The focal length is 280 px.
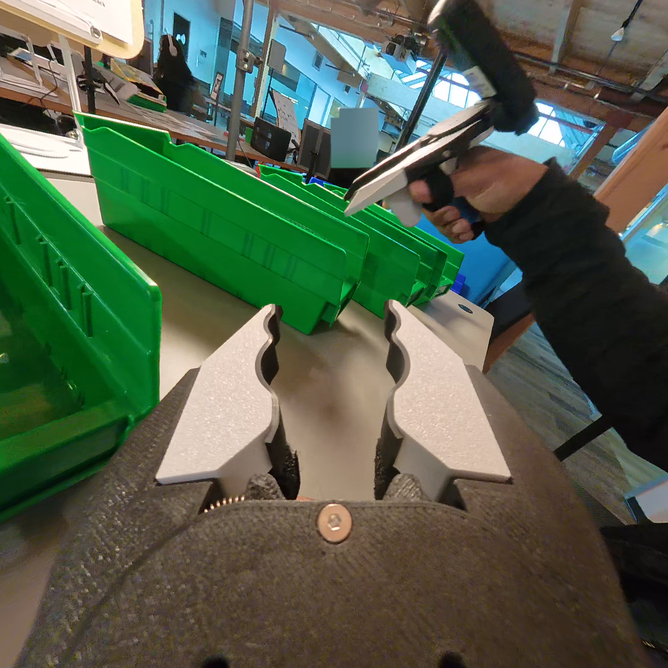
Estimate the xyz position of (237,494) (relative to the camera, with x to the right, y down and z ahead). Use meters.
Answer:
(-0.023, 0.039, 0.067)

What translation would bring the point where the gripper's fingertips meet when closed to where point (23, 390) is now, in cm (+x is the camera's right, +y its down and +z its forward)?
(-17.0, 4.7, 0.1)

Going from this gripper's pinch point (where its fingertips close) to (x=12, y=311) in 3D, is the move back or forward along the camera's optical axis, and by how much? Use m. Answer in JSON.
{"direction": "forward", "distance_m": 0.035}

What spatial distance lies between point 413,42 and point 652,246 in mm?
4902

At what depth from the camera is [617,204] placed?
4.178ft

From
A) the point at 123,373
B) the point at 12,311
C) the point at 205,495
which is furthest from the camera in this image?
the point at 12,311

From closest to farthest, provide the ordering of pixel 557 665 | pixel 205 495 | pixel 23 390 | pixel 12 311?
pixel 557 665, pixel 205 495, pixel 23 390, pixel 12 311

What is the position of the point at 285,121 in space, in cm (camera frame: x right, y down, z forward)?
(-45.8, -201.4, 266.2)

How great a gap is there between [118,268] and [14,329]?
0.138m

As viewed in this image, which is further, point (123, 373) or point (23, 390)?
point (23, 390)

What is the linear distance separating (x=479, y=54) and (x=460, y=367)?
0.287 meters

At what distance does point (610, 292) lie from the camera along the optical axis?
0.278m

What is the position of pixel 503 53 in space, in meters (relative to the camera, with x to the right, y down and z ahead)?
(0.138, -0.229, 0.228)

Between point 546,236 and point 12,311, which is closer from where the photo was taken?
point 12,311

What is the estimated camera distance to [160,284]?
27.1 centimetres

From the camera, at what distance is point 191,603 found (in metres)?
0.041

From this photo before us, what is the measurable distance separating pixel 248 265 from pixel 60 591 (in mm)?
255

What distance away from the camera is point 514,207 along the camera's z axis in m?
0.285

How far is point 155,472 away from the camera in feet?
0.204

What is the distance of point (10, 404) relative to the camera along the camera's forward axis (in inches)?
5.77

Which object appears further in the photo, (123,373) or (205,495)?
(123,373)

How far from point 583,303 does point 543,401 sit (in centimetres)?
273.9

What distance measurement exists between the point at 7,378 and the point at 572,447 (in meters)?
0.930

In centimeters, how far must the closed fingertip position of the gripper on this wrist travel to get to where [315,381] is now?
11.5

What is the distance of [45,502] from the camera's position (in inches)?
4.85

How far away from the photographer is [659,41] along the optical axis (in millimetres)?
3341

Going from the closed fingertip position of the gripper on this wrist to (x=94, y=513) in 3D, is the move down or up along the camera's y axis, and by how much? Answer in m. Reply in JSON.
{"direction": "down", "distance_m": 0.052}
